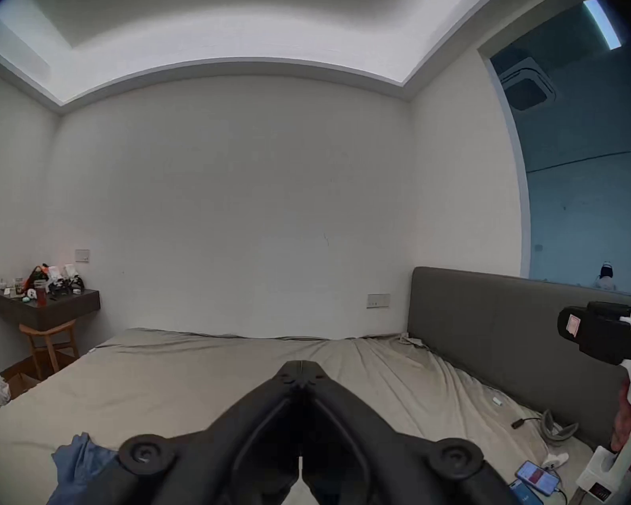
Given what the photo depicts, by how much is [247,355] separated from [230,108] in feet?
5.191

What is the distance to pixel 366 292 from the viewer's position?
1475 millimetres

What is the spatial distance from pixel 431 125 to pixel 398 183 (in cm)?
51.6

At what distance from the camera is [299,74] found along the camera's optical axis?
133.8 centimetres

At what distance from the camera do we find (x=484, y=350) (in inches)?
31.63

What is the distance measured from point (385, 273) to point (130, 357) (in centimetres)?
162.2

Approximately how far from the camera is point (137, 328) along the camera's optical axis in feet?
3.793

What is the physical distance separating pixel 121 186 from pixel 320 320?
5.508 feet

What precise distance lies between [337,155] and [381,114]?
55.8cm

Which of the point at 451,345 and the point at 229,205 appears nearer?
the point at 451,345

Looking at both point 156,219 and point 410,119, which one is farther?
point 410,119

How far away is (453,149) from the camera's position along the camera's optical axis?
1154mm

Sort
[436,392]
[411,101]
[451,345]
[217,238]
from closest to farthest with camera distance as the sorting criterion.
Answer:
[436,392] → [451,345] → [217,238] → [411,101]

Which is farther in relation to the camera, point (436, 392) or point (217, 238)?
point (217, 238)

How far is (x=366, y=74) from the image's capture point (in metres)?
1.332

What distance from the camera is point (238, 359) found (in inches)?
39.96

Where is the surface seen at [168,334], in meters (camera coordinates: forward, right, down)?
(1.159, -0.927, 0.512)

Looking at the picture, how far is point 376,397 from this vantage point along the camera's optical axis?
755mm

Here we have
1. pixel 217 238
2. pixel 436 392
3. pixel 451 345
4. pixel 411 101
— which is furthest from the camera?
pixel 411 101

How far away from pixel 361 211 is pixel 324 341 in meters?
0.885

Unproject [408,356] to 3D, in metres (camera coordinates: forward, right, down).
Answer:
(1.139, 0.541, 0.587)

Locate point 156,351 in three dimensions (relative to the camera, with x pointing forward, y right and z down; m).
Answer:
(0.932, -0.853, 0.523)

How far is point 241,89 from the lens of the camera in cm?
129.6
